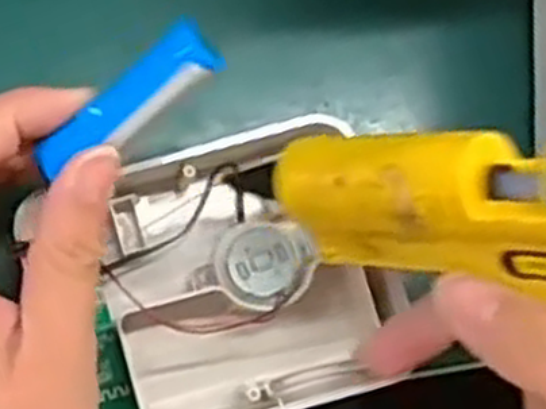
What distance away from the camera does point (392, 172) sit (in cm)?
30.3

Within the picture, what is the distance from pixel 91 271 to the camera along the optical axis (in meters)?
0.308

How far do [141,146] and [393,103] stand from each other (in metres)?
0.103

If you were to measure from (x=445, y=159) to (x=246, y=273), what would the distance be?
101mm

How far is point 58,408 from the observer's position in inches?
12.29

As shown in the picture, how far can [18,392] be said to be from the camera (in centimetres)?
29.7

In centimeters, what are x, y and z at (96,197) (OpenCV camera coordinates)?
(-5.4, -0.2, 30.8)

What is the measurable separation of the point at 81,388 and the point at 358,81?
7.14 inches

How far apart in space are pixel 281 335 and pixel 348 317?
2.6cm

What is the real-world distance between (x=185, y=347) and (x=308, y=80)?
121mm

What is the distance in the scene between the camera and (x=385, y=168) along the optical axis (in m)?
0.304

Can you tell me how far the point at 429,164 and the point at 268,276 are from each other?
9.3 centimetres

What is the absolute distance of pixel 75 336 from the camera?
309mm

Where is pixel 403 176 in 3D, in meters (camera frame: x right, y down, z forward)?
(0.035, -0.008, 0.300)

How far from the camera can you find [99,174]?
0.309 meters

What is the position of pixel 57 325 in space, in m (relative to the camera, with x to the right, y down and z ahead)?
(-0.065, 0.037, 0.305)

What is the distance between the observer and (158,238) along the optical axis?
1.284ft

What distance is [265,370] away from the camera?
0.401 metres
